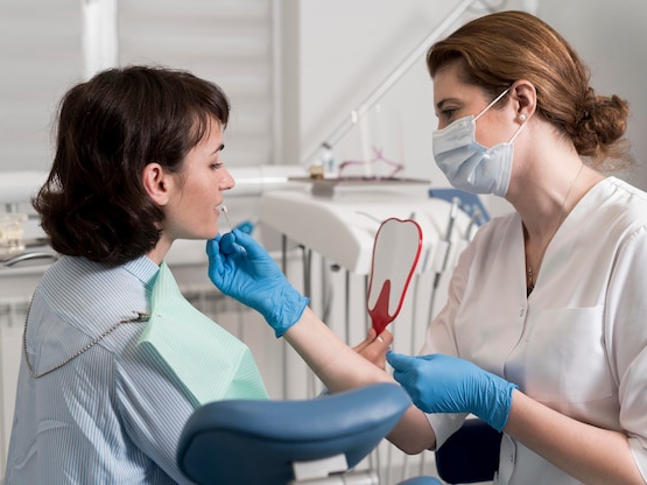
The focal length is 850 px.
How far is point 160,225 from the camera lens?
48.0 inches

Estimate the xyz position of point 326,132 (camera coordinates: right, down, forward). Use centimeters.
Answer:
(1, -36, 274)

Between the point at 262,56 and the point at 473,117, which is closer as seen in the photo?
the point at 473,117

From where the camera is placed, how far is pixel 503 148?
135 cm

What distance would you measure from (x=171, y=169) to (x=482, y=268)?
63cm

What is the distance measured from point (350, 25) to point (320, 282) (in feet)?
2.75

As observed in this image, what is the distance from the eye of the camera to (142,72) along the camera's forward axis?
1.15 meters

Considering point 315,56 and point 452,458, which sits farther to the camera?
point 315,56

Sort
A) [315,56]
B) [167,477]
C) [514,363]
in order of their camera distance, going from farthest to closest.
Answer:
[315,56]
[514,363]
[167,477]

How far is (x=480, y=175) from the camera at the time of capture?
4.54 feet

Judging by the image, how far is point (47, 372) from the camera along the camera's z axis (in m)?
1.07

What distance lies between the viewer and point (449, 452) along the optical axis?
1.43 m

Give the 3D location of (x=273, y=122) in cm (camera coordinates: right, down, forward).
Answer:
(-17, -40, 287)

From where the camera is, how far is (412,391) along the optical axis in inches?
49.9

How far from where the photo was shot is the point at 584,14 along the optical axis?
1.94m

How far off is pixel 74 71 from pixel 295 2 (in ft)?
2.38

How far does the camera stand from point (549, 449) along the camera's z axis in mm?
1232

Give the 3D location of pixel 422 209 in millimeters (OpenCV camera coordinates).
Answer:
(242, -81, 2068)

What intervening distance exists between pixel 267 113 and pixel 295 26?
1.03 feet

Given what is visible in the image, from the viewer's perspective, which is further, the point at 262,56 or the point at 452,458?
the point at 262,56

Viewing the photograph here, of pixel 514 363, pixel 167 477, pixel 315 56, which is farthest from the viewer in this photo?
pixel 315 56

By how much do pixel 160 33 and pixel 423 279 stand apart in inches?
46.2

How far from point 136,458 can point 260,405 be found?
41 cm
